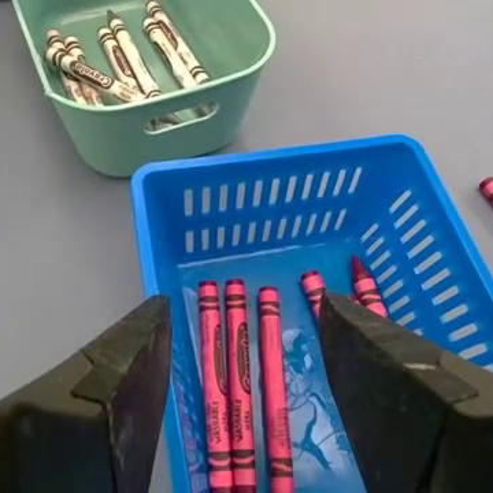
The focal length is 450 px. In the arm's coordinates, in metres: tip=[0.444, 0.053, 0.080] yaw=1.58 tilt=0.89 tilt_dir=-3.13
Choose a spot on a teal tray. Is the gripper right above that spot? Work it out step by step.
Teal tray: pixel (177, 95)
Spot straight below the gripper: (229, 388)
Offset right in the picture ~ -0.021 m
Offset up in the picture ~ 0.101 m
Picture right, in the arm's axes = (cos(yaw), sin(yaw)) = (cos(1.58), sin(1.58)) = (-0.009, 1.000)
Picture up, in the arm's axes = (-sin(yaw), cos(yaw)) = (-1.000, -0.009)
Move = offset right * picture right + offset up * picture up = -0.021 * (-0.009, 1.000) + 0.101 * (-1.000, -0.009) = (-0.101, -0.022) m
Goal = tip + move = (0.444, 0.053) + (-0.101, -0.022) = (0.343, 0.031) m
Distance to move = sqrt((-0.101)**2 + (-0.022)**2) = 0.103 m
Lined up (within 0.02 m)? 0.103 >= 0.02, so no
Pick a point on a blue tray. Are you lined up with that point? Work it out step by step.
Blue tray: pixel (411, 240)
Spot straight below the gripper: (229, 388)
Offset right in the picture ~ 0.071 m
Offset up in the picture ~ 0.051 m
Picture right, in the arm's axes = (cos(yaw), sin(yaw)) = (cos(1.58), sin(1.58)) = (-0.009, 1.000)
Picture up, in the arm's axes = (-sin(yaw), cos(yaw)) = (-1.000, -0.009)
Move = offset right * picture right + offset up * picture up = 0.071 * (-0.009, 1.000) + 0.051 * (-1.000, -0.009) = (-0.052, 0.071) m
Goal = tip + move = (0.444, 0.053) + (-0.052, 0.071) = (0.392, 0.124) m
Distance to move = sqrt((-0.052)**2 + 0.071**2) = 0.088 m
Lined up (within 0.02 m)? 0.088 >= 0.02, so no
